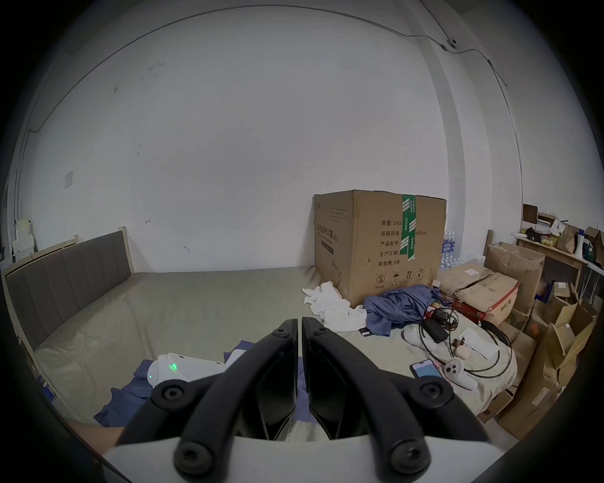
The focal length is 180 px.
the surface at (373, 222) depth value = 63.3 centimetres
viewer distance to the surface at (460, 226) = 131.8 centimetres
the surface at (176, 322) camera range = 56.8 centimetres
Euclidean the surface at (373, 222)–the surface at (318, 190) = 64.2 centimetres
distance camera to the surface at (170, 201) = 101.6 centimetres
